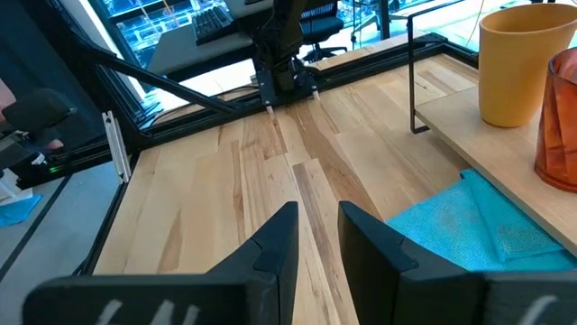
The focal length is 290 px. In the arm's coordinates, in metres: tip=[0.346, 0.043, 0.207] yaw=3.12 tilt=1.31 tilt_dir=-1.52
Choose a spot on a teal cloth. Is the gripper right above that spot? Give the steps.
Teal cloth: at (469, 225)
Spot straight below the gripper: below the picture
Offset right in the picture ≈ 0.130 m
Offset up in the picture ≈ 0.136 m
Picture right, in the arm's axes = (cos(yaw), sin(yaw)) = (cos(3.12), sin(3.12)) = (-1.000, 0.022)
Picture up, in the arm's axes = (-sin(yaw), cos(yaw)) = (-0.022, -1.000)
Move = offset right * picture right + offset up * picture up = 0.130 * (-1.000, 0.022) + 0.136 * (-0.022, -1.000) = (-0.133, -0.133) m
New position = tip + move = (0.346, 0.043) + (-0.133, -0.133) = (0.213, -0.090) m
Length of the move = sqrt((-0.133)^2 + (-0.133)^2) = 0.188 m
Lined up (within 0.02 m)? 0.188 >= 0.02, so no
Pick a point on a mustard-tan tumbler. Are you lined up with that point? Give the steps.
Mustard-tan tumbler: at (517, 62)
Spot straight below the gripper: below the picture
Offset right in the picture ≈ 0.214 m
Offset up in the picture ≈ 0.235 m
Picture right, in the arm's axes = (cos(yaw), sin(yaw)) = (cos(3.12), sin(3.12)) = (-1.000, 0.022)
Picture up, in the arm's axes = (-sin(yaw), cos(yaw)) = (-0.022, -1.000)
Move = offset right * picture right + offset up * picture up = 0.214 * (-1.000, 0.022) + 0.235 * (-0.022, -1.000) = (-0.219, -0.230) m
New position = tip + move = (0.346, 0.043) + (-0.219, -0.230) = (0.127, -0.187) m
Length of the move = sqrt((-0.219)^2 + (-0.230)^2) = 0.318 m
Lined up (within 0.02 m)? 0.318 >= 0.02, so no
